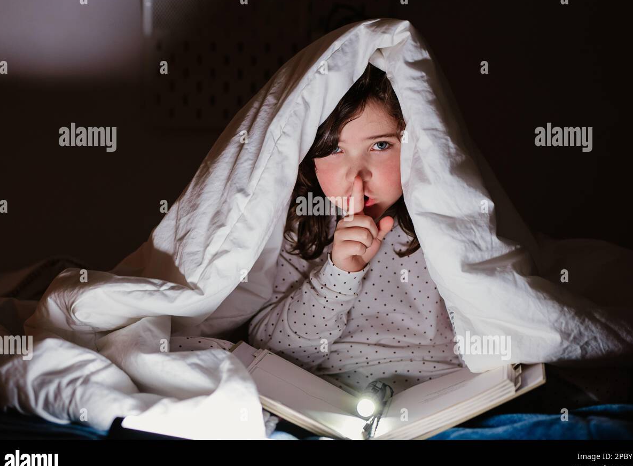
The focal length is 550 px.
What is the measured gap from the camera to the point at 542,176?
1.37m

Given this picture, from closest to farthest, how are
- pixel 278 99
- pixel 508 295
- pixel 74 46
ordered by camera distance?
pixel 508 295
pixel 278 99
pixel 74 46

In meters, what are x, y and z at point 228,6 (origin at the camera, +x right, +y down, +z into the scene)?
(-0.20, -0.51, 1.25)

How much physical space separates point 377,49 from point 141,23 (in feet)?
2.32

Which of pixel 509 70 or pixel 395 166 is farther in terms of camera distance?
pixel 509 70

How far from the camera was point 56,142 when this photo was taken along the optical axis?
1.30m

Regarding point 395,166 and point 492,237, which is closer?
point 492,237

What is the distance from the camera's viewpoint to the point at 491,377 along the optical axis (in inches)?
26.4

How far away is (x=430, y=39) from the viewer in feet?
4.28

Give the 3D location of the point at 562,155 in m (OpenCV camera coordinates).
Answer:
(0.61, -0.19, 1.36)

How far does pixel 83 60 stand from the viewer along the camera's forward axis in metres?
1.27

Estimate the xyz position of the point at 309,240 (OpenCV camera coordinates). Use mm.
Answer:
(-13, 14, 977)

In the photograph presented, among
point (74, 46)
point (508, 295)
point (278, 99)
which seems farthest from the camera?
point (74, 46)

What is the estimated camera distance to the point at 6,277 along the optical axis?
1028 mm

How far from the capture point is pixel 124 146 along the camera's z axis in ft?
4.29

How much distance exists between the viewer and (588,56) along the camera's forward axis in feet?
4.29

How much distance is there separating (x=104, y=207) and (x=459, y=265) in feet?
3.10

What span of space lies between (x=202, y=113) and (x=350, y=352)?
68 cm

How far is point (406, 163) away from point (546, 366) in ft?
1.05

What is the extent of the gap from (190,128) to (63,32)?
0.35m

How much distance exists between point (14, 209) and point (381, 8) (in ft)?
3.19

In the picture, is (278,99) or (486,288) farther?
(278,99)

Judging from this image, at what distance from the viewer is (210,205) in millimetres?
778
